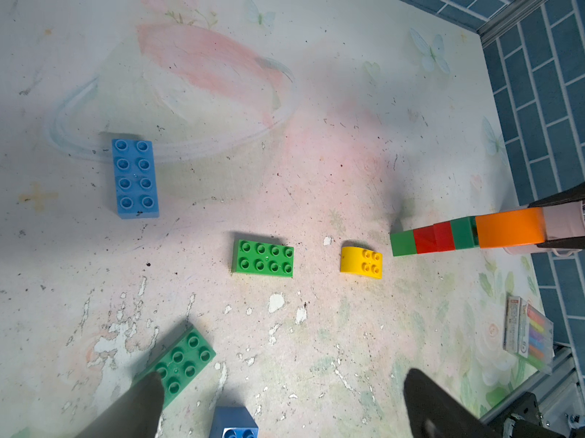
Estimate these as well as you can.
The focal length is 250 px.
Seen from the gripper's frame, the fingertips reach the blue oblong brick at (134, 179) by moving 13.1 cm to the left, 3.1 cm up and 15.2 cm forward.
